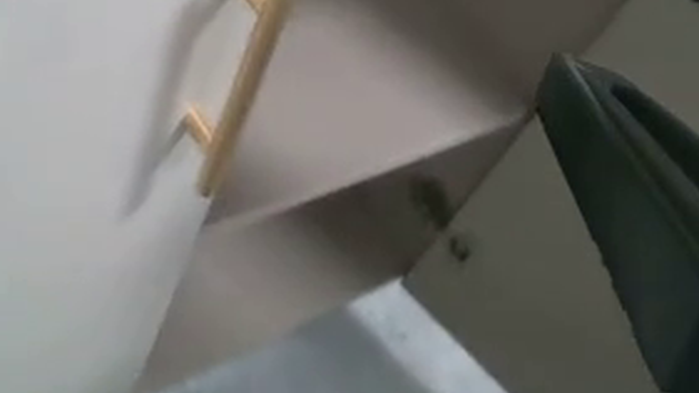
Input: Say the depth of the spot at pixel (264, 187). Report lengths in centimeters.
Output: Roughly 59.0 centimeters
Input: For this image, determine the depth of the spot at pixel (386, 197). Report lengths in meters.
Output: Roughly 0.937 meters
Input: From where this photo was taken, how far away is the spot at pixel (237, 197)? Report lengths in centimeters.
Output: Roughly 57.7 centimeters
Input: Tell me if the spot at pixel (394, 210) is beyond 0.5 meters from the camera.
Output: Yes
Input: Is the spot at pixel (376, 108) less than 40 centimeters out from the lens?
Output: No
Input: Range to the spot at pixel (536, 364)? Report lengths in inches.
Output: Roughly 34.1 inches
